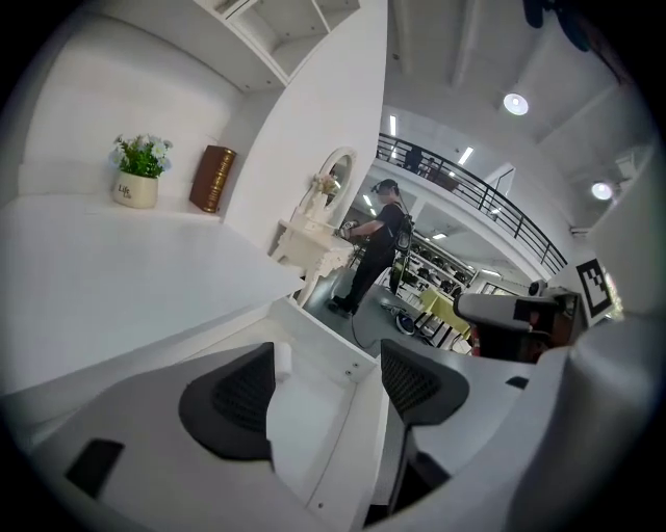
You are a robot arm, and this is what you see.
Straight-line distance, the point at <336, 348> to the point at <364, 374>? Give it in mm.
89 millimeters
what is distance of the point at <336, 348> to the camera
Give it in mm.
326 millimeters
The point at <228, 345> — depth? Give it in mm.
261 millimeters
Camera distance of the point at <431, 300>? Give it in mm.
1958 millimeters
The point at <386, 164> farther than the point at <270, 209> by? Give it in mm.
2451 millimeters
Say the depth of the point at <364, 374>. Give it in mm.
307 millimeters
In the actual world, the point at <431, 300> is how far from the point at <228, 345>? Give it in mm.
2385 millimeters
What's the length of the vector from the point at <386, 164> to the point at <467, 282>? Give it in mm.
3514 millimeters
